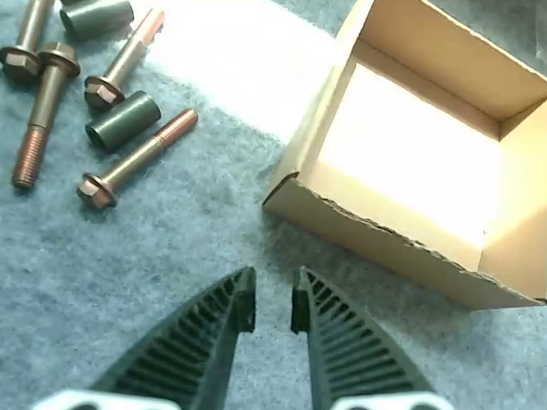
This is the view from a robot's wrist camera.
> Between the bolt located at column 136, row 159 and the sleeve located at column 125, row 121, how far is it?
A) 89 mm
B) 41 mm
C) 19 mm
C
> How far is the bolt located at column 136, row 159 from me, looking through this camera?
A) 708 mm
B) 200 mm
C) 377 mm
B
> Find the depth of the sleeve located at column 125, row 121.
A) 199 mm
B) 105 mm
A
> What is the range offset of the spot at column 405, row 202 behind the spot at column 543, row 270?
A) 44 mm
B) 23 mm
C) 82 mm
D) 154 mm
A
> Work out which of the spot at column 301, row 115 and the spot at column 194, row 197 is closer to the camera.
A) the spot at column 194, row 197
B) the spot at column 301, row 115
A
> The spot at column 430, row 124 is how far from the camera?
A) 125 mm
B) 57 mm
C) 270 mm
C
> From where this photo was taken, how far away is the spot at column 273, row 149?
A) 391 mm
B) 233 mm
B
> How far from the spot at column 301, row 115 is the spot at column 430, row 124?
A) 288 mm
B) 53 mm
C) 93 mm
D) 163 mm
C
